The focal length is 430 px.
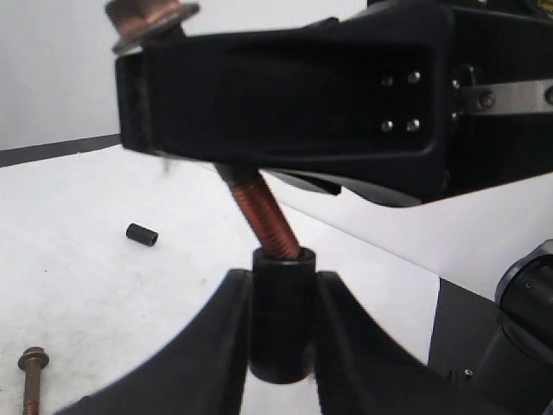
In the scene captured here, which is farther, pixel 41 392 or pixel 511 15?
pixel 41 392

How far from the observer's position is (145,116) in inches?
3.08

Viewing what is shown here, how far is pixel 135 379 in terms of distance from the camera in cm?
6.7

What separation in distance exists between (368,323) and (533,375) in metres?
0.34

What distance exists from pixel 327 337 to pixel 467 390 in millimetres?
387

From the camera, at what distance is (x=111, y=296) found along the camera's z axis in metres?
0.41

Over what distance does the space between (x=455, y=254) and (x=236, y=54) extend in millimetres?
656

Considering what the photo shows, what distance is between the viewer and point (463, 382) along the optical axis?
16.78 inches

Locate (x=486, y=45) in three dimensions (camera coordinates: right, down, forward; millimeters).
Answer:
(46, -32, 95)

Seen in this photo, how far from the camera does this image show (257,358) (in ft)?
0.36

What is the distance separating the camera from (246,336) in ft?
0.35

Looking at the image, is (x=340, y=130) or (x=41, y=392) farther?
(x=41, y=392)

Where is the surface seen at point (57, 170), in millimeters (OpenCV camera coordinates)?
(-316, -26, 619)

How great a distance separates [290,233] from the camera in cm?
11.0

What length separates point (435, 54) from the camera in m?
0.09

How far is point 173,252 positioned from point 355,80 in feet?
1.47

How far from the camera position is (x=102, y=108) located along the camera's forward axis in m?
0.83

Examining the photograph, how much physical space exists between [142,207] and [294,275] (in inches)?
20.41

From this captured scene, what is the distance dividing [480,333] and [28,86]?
92.1 centimetres

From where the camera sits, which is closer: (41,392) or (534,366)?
(41,392)

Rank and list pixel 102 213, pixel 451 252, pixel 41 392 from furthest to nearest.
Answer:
pixel 451 252 > pixel 102 213 > pixel 41 392

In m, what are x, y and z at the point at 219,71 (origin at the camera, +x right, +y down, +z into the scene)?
(-0.010, -0.021, 0.075)

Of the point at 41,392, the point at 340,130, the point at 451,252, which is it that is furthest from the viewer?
the point at 451,252
